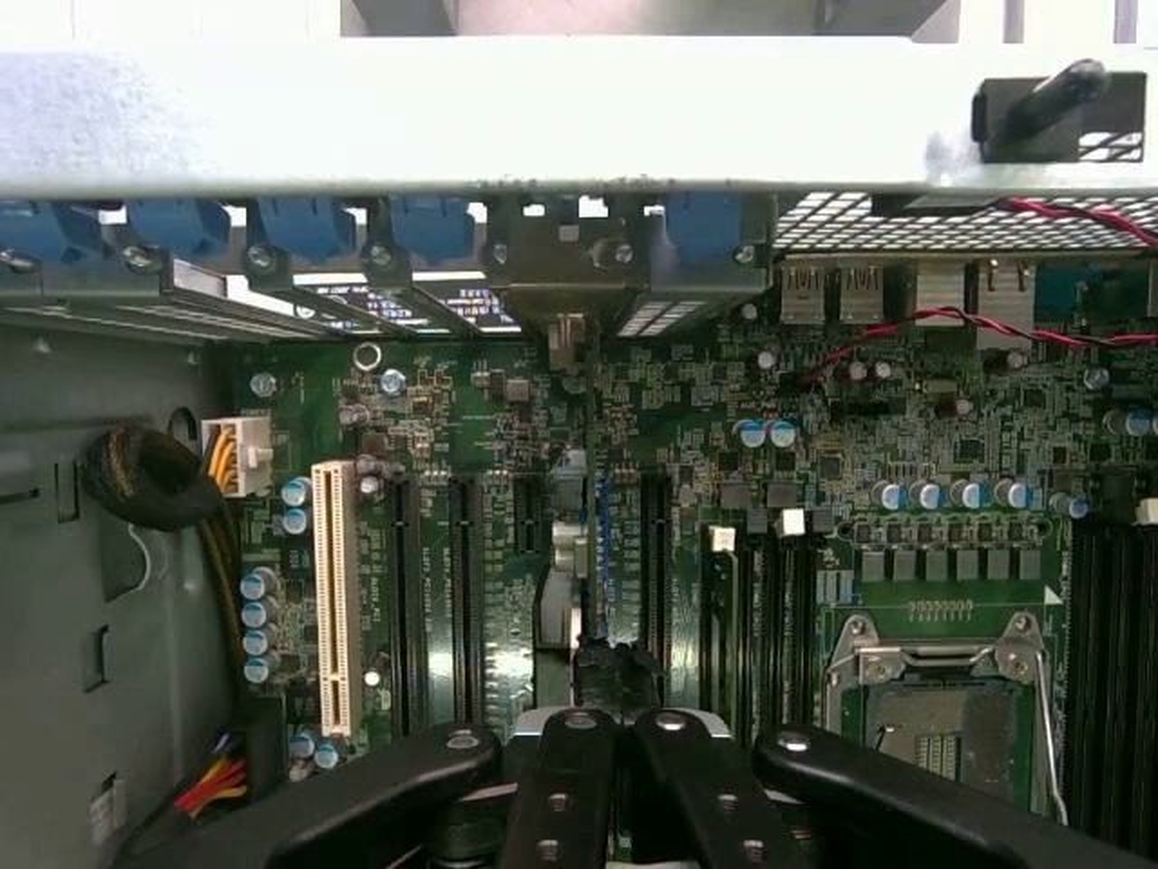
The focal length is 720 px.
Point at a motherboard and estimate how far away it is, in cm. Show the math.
Pixel: (851, 544)
Edges: (243, 540), (1101, 540)
Size in the image = 1101 - 243 = 858 px
Physical size ≈ 28.2 cm
Depth = focal length × physical size / size in the image = 720 × 28.2 / 858 = 23.7 cm
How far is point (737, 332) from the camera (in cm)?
22.9
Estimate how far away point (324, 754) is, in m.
0.231
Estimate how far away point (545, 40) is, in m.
0.077
